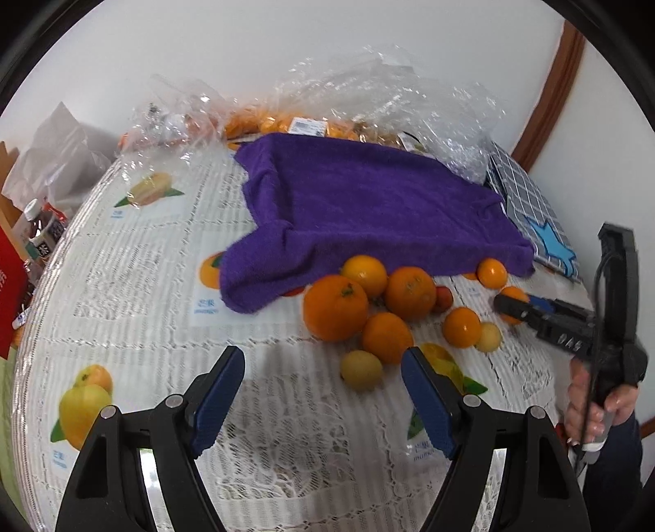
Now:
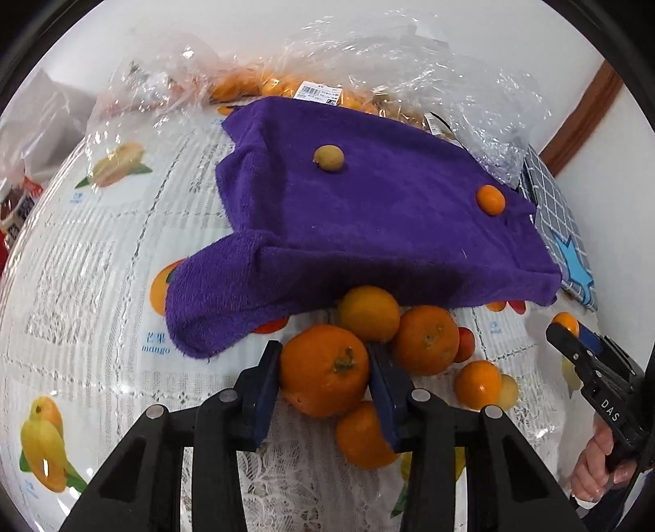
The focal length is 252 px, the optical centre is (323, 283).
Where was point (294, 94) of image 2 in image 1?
[288, 130]
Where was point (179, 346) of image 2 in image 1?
[228, 304]
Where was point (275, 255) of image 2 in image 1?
[296, 234]
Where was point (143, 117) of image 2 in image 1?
[168, 151]
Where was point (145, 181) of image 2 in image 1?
[180, 201]
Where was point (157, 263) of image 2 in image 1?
[202, 255]
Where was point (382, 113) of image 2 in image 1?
[362, 138]
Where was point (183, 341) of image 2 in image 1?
[232, 300]
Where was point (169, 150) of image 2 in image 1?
[195, 178]
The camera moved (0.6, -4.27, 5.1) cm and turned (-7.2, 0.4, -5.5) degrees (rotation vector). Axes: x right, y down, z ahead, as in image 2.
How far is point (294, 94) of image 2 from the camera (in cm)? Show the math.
Same point in image 1: (288, 130)
Lens distortion: too large to triangulate
Depth: about 26.5 cm
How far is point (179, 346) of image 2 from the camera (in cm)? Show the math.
Same point in image 1: (228, 304)
Lens distortion: too large to triangulate
Depth: about 10.2 cm
